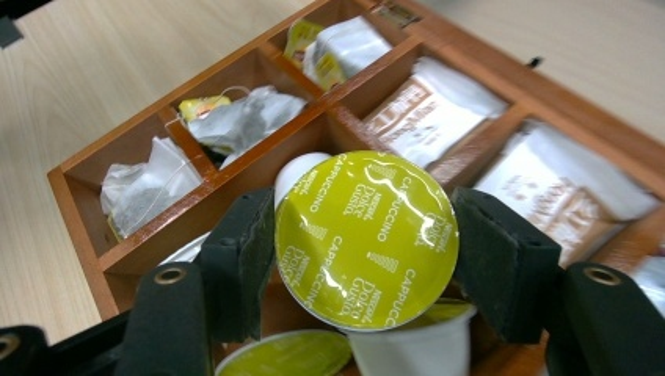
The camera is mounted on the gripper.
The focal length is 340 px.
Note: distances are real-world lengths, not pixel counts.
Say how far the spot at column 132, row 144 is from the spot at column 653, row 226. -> 9.0 in
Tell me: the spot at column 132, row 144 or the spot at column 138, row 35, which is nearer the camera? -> the spot at column 132, row 144
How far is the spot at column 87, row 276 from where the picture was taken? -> 5.5 in
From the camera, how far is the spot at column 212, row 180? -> 6.0 in
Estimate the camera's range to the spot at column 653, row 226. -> 4.6 in
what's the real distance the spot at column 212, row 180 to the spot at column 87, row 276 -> 2.5 in
